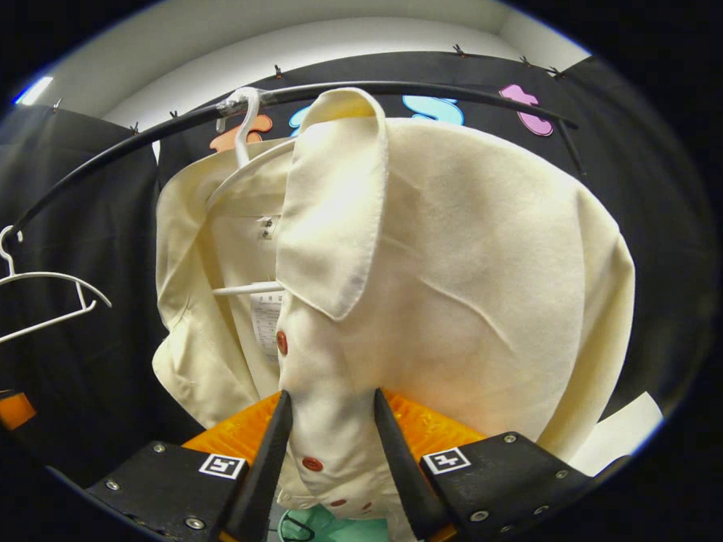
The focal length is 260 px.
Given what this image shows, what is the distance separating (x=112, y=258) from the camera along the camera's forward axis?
22.96 inches

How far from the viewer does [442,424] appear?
9.3 centimetres

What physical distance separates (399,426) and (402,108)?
97.3 centimetres

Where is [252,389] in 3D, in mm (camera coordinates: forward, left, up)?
(230, 113, -144)

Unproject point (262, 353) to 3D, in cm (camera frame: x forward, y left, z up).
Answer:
(20.8, 8.8, -8.5)

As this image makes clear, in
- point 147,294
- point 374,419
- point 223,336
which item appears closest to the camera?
point 374,419

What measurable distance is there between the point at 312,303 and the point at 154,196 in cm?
123.9

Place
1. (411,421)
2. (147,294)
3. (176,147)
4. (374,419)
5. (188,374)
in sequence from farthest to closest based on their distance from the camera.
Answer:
(176,147) > (147,294) > (188,374) > (374,419) > (411,421)

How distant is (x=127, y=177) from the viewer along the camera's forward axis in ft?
2.225

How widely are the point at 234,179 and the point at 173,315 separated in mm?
148

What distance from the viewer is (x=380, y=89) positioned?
0.621ft

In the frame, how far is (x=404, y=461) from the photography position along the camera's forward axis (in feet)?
0.222

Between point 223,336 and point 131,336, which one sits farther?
point 131,336

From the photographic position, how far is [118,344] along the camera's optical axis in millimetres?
526

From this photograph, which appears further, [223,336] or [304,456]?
[223,336]

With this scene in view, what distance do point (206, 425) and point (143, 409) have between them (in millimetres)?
766

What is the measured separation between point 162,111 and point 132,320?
1.241 m

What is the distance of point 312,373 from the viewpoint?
12.0 centimetres

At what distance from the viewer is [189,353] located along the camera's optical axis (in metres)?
0.185

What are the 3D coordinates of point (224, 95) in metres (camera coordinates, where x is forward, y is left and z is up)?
(0.808, 0.600, 0.959)

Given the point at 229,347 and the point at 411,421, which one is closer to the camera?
the point at 411,421

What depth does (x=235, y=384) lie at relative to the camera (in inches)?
8.55

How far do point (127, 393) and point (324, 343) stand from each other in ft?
3.042
